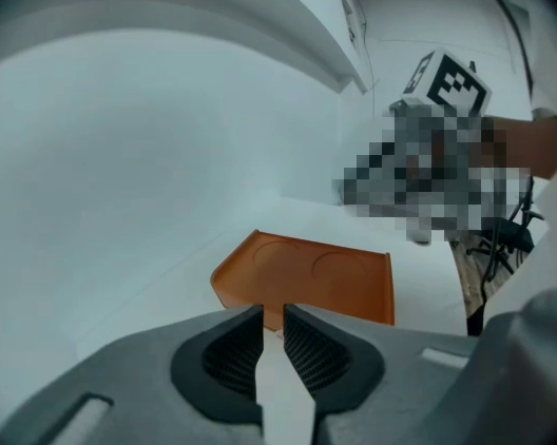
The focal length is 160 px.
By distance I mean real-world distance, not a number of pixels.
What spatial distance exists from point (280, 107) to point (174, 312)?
2.379 feet

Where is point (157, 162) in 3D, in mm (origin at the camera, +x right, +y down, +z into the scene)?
(-255, -130, 279)

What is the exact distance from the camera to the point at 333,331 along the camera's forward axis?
0.06 m

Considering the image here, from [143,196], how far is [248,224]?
0.31 m

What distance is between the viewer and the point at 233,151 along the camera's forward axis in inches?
17.24

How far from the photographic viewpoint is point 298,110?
651 millimetres

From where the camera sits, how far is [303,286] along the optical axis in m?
0.20

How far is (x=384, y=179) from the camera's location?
14.6 centimetres

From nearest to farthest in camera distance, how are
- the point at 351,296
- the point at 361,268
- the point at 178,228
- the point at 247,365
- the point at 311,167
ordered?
the point at 247,365
the point at 351,296
the point at 361,268
the point at 178,228
the point at 311,167

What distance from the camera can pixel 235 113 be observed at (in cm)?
40.5

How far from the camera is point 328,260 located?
23.3 cm

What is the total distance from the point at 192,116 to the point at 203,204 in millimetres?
221

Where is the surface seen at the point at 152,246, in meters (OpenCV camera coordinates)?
(-0.290, 0.052, 0.306)

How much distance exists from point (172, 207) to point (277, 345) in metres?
0.36

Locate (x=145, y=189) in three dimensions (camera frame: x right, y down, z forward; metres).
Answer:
(-0.277, -0.073, 0.271)

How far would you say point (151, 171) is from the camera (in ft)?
0.90

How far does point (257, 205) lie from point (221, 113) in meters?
0.32

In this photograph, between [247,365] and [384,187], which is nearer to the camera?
[247,365]

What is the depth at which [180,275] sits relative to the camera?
33.0cm

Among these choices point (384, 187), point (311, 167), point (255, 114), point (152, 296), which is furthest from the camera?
point (311, 167)

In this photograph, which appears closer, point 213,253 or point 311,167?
point 213,253

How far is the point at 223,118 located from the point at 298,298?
459 mm
